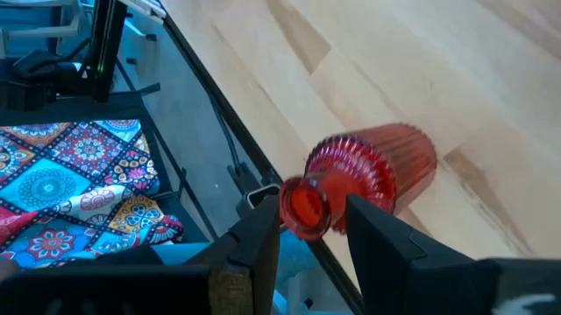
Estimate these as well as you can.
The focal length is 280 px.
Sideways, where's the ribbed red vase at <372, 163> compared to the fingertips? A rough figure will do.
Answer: 3 centimeters to the right
